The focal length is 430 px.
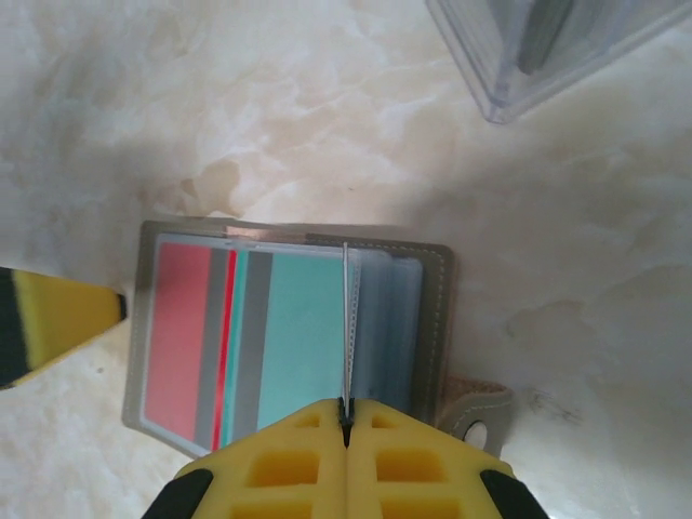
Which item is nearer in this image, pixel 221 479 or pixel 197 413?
pixel 221 479

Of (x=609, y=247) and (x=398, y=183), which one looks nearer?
(x=609, y=247)

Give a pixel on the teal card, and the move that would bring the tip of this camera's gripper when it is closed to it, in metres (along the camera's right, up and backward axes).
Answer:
(308, 335), offset (-0.014, 0.010, -0.055)

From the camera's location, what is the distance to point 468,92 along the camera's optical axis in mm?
137

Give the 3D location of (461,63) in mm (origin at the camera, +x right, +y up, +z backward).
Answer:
(38, 66, -138)

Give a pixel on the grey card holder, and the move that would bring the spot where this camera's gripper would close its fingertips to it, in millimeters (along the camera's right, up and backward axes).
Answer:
[436, 324], offset (28, 16, -44)

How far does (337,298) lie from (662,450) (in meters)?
0.10

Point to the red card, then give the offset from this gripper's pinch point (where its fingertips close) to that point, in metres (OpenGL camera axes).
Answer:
(178, 335), offset (-0.077, 0.003, -0.099)

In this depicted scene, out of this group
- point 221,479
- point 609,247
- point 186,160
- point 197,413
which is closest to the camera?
point 221,479

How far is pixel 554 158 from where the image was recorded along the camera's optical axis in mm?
123

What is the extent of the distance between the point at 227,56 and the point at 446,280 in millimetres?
146

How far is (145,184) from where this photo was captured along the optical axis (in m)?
0.23

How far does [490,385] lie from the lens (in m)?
0.13

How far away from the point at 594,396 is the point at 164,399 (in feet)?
0.57

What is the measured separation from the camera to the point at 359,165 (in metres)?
0.16

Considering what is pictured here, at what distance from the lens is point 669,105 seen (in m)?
0.11

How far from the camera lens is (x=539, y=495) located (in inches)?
4.76

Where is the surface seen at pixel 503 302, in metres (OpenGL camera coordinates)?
(0.048, -0.012, -0.128)

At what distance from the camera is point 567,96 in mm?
122

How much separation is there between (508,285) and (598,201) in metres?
0.03
